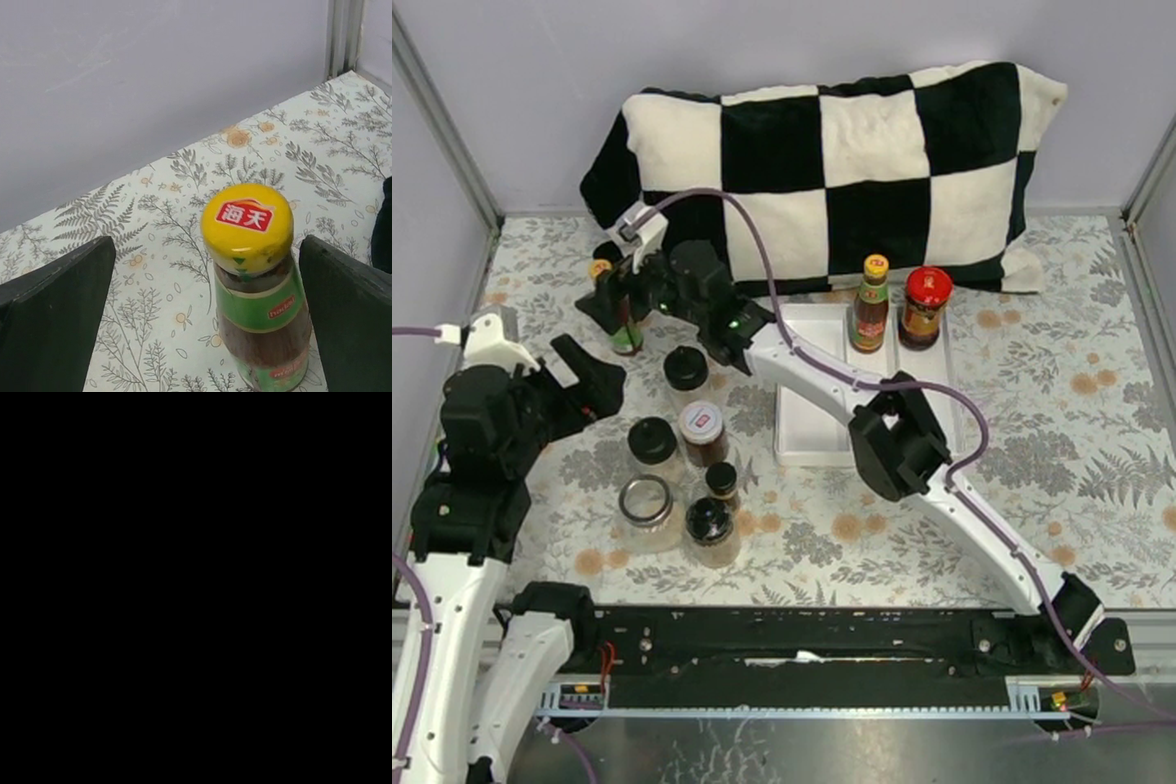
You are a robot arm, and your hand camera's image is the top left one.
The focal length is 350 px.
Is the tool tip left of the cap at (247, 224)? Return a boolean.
true

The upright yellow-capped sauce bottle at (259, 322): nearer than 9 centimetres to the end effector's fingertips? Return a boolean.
true

